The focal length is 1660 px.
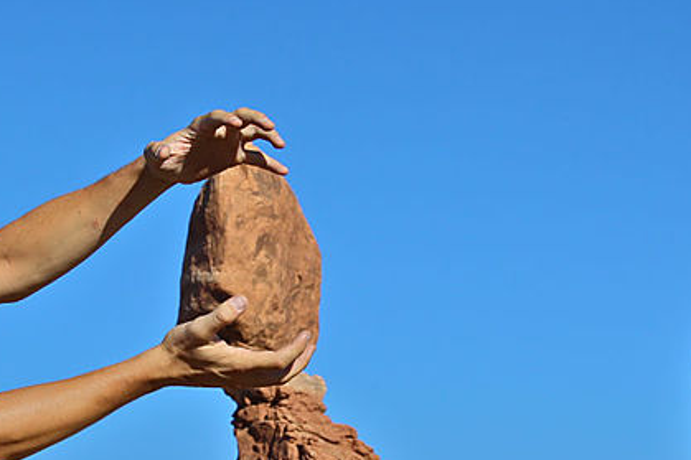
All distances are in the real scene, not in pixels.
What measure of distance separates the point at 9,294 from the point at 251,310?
2.41m

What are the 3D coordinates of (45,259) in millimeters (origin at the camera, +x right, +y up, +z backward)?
(-793, -78, -4338)

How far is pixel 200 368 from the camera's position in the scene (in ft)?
11.9

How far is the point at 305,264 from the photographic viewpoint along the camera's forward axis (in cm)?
764

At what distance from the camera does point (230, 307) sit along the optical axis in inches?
142

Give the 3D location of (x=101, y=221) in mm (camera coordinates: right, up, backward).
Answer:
(-656, 23, -4423)

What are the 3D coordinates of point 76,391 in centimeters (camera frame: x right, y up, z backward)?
(-55, -33, -335)

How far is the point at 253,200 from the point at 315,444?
24362 millimetres

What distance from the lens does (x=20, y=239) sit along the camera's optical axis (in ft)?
14.2

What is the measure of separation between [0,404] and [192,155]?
1.42m

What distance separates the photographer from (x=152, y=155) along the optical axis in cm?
447

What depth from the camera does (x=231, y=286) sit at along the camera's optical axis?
22.0 feet

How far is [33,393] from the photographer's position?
3.30 m

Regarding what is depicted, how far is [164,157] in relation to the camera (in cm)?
446

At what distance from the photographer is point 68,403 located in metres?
3.33

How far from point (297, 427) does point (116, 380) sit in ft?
94.4

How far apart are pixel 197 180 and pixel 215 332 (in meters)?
1.13
